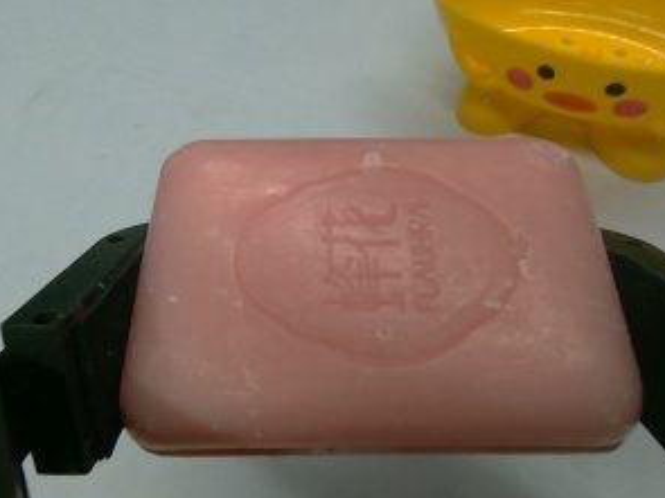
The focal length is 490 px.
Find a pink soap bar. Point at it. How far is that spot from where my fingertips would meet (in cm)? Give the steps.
Where the fingertips would meet: at (364, 260), depth ≈ 11.2 cm
Pink soap bar: at (377, 309), depth ≈ 6.9 cm
Ahead = object depth − fingertip depth = 6.9 − 11.2 = -4.3 cm
Right of the fingertips ≈ -0.2 cm
Down from the fingertips ≈ 0.5 cm
Straight-line distance = √(ahead² + right² + down²) = √((-4.3)² + (-0.2)² + 0.5²) = 4.3 cm
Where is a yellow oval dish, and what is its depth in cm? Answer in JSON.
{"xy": [587, 39], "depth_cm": 20.1}
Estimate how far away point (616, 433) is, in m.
0.07
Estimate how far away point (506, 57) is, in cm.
16.3
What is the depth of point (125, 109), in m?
0.25
